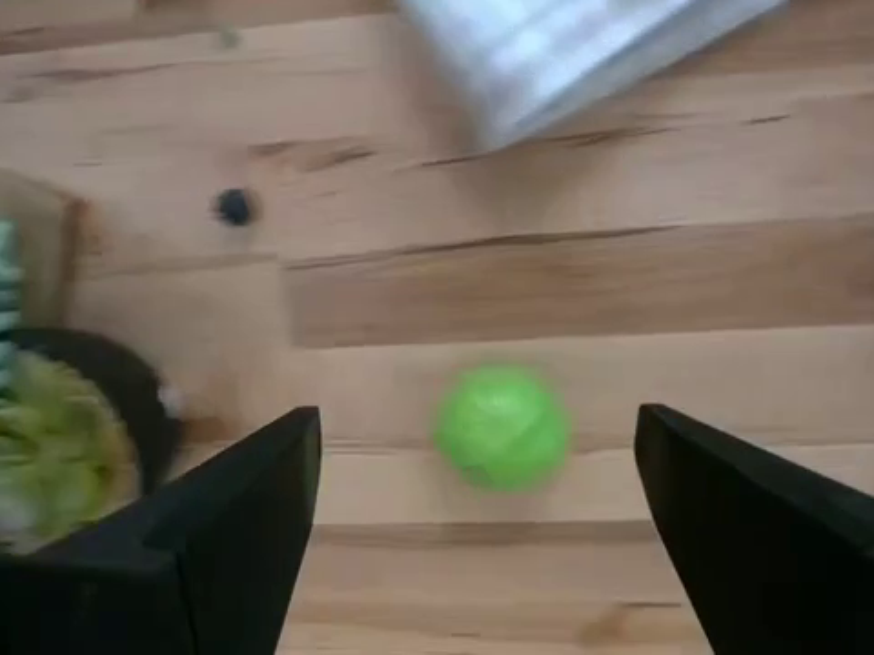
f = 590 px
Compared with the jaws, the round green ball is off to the right.
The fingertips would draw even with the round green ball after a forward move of 10 centimeters.
